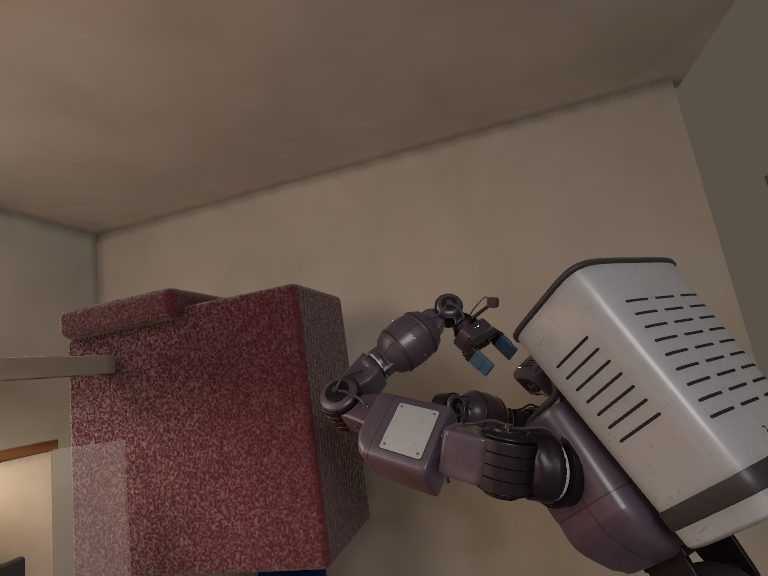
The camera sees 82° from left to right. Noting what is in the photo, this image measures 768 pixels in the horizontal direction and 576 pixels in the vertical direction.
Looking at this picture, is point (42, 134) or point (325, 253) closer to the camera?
point (42, 134)

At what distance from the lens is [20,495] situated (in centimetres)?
114.4

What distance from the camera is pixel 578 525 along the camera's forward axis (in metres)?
0.758

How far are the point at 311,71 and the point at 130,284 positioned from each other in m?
1.479

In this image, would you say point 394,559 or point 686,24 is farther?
point 394,559

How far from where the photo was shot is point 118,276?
2.192 meters

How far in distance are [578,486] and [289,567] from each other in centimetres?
90.0

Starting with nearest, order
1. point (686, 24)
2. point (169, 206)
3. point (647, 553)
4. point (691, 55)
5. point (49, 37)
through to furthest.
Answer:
point (647, 553)
point (49, 37)
point (686, 24)
point (691, 55)
point (169, 206)

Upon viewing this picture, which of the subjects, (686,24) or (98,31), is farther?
(686,24)

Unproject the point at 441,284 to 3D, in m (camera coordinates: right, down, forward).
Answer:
(0.229, -0.014, 1.762)

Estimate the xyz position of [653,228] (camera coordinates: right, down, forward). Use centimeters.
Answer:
(96.6, -21.3, 158.7)

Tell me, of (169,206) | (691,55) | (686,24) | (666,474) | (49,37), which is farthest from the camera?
(169,206)

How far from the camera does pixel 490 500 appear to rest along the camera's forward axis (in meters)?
1.610

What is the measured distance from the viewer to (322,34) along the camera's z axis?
45.92 inches

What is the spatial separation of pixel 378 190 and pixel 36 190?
1344 mm

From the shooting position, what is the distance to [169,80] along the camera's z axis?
1.247m

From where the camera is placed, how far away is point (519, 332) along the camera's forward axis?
0.835m

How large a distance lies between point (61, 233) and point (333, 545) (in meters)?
1.878

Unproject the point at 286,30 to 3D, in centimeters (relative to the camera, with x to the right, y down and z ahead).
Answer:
(-25.0, -66.0, 113.5)

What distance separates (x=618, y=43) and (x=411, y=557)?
1.904m

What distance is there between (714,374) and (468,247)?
1126mm

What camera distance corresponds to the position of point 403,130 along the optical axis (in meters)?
1.707

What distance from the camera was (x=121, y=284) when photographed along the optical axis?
218.0 centimetres
